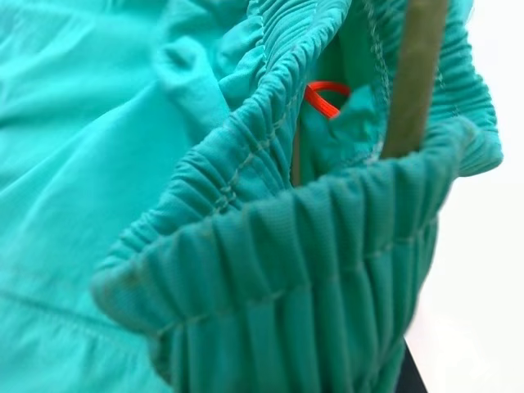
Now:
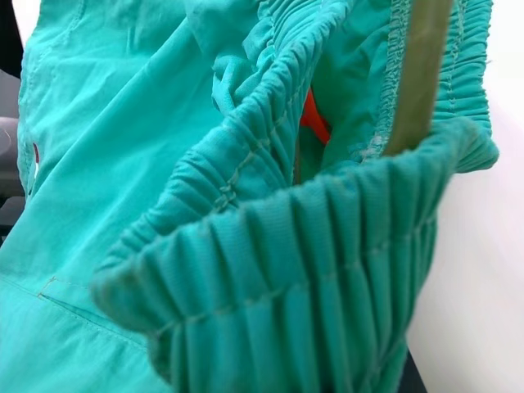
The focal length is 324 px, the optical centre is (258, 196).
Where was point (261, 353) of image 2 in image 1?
moved
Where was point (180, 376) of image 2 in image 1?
on the gripper
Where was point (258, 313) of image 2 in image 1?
moved
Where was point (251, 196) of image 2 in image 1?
moved
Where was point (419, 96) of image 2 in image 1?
moved
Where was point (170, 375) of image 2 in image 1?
on the gripper
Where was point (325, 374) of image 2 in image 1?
on the gripper
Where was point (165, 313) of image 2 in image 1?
on the gripper
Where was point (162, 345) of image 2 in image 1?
on the gripper
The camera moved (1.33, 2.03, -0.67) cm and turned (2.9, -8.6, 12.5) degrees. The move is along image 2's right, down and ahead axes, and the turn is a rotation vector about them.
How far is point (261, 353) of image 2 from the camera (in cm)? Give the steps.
Same point in image 1: it moved, so can't triangulate
Depth by eye: about 6.0 cm
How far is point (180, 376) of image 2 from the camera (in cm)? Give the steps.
Same point in image 1: it moves with the camera, so can't triangulate
Depth by eye: about 5.9 cm
